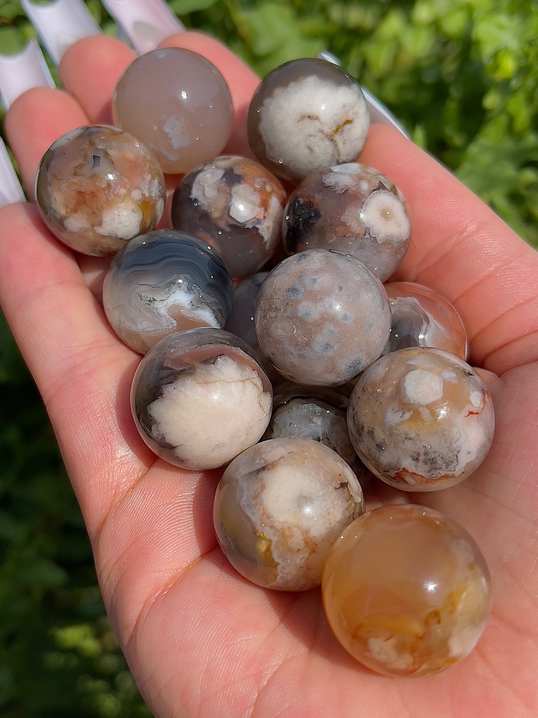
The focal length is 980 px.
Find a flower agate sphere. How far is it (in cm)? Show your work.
Position in the image: (407, 590)
Opposite edges: (364, 514), (448, 666)
Apparent size = sqrt((448 - 364)^2 + (666 - 514)^2) = 174 px
Actual size ≈ 2.7 cm
Distance from the camera = focal length * actual size / apparent size = 980 * 2.7 / 174 = 15.2 cm
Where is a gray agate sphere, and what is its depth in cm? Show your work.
Position in the image: (285, 511)
Opposite edges: (247, 578), (322, 444)
Apparent size = sqrt((322 - 247)^2 + (578 - 444)^2) = 154 px
Actual size ≈ 2.5 cm
Distance from the camera = focal length * actual size / apparent size = 980 * 2.5 / 154 = 15.9 cm
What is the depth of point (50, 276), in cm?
20.1
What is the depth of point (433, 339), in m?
0.186
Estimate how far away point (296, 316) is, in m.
0.170
